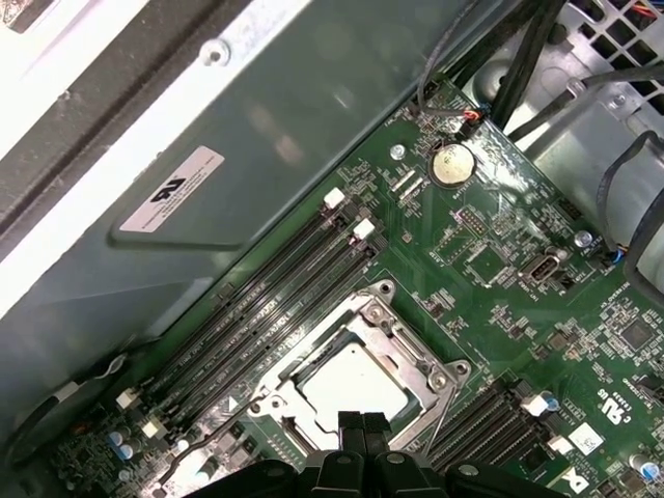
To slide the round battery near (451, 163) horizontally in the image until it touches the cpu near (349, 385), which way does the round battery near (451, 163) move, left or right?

left

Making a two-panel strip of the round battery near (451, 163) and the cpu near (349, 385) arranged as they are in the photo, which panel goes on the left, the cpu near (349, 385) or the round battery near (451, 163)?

the cpu

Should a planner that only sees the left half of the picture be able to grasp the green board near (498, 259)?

no

